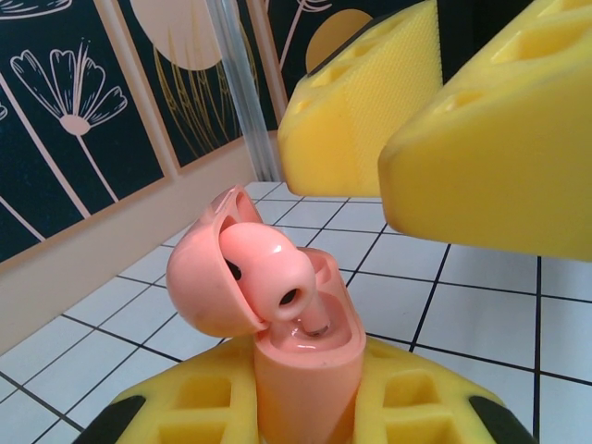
1. How far are the pink earbud near 264,264 and the coral-pink charging case near 310,365 from each other? (in millimetres) Use a full sentence.
The pink earbud near 264,264 and the coral-pink charging case near 310,365 sit about 20mm from each other.
2. The surface at 103,166 vs the pink earbud near 264,264, which is nearer the lens? Use a full sentence.
In the depth comparison of the surface at 103,166 and the pink earbud near 264,264, the closer one is the pink earbud near 264,264.
3. Of the two, the surface at 63,317 and the coral-pink charging case near 310,365, which is closest to the camera? Use a full sentence.
Out of the surface at 63,317 and the coral-pink charging case near 310,365, closest to the camera is the coral-pink charging case near 310,365.
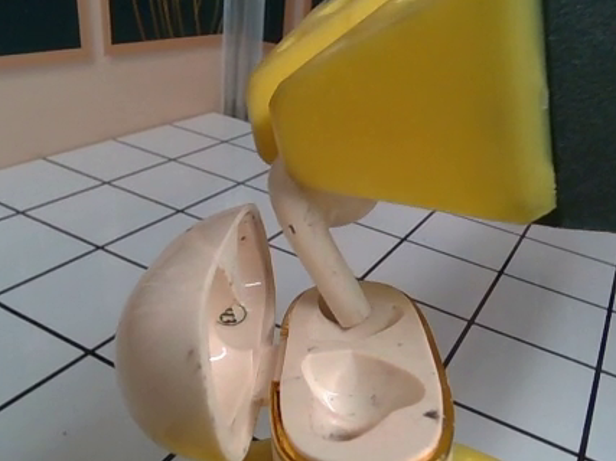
4. How far are the earbud near 325,261 and the opened cream charging case near 361,427 from each other? (in millimetres) Use a full sentence.
The earbud near 325,261 and the opened cream charging case near 361,427 sit about 26mm from each other.
5. The earbud near 325,261 vs the surface at 74,440, which is nearer the lens? Use a full sentence.
In the depth comparison of the earbud near 325,261 and the surface at 74,440, the closer one is the earbud near 325,261.
6. Of the two, the opened cream charging case near 361,427 and the surface at 538,345, which is closest to the camera? Use a full sentence.
Out of the opened cream charging case near 361,427 and the surface at 538,345, closest to the camera is the opened cream charging case near 361,427.
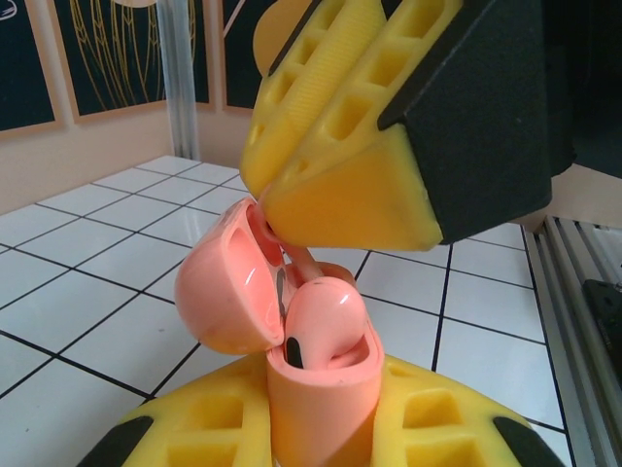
7. How far are the surface at 540,354 and the surface at 334,212 from each other? (in millimetres) Use a full sentence.
The surface at 540,354 and the surface at 334,212 sit about 362mm from each other.
8. The surface at 611,172 vs the pink case near 315,408, which is nearer the lens? Use a full sentence.
In the depth comparison of the surface at 611,172 and the pink case near 315,408, the closer one is the pink case near 315,408.
9. Of the two, the surface at 445,201 and the surface at 540,354, which is closest to the camera? Use a full sentence.
Out of the surface at 445,201 and the surface at 540,354, closest to the camera is the surface at 445,201.
